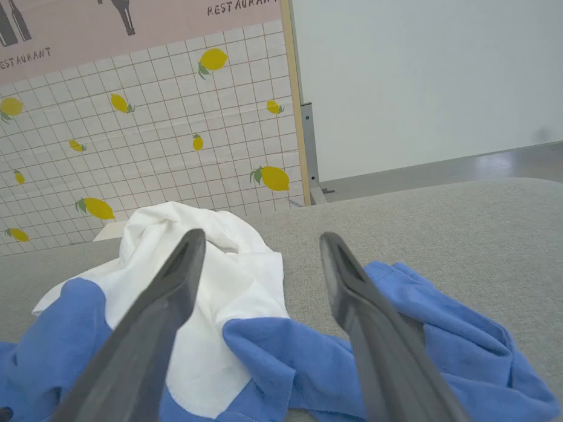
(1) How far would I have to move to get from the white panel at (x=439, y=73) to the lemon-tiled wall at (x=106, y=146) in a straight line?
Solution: Approx. 42.3 inches
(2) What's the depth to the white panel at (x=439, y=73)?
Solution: Approx. 39.6 inches
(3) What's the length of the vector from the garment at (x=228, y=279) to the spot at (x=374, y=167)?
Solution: Approx. 39.4 inches
